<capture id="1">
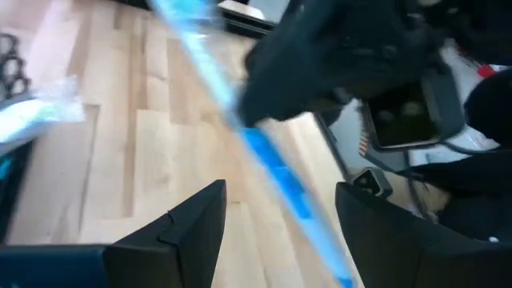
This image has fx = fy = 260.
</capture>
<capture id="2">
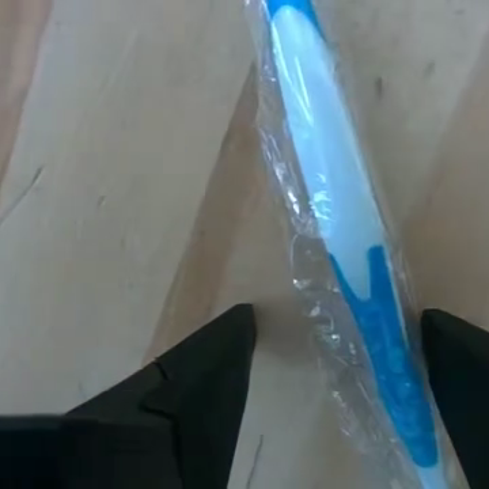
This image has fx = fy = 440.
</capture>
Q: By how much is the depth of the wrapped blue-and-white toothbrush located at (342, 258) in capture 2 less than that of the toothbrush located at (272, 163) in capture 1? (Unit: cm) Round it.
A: 3
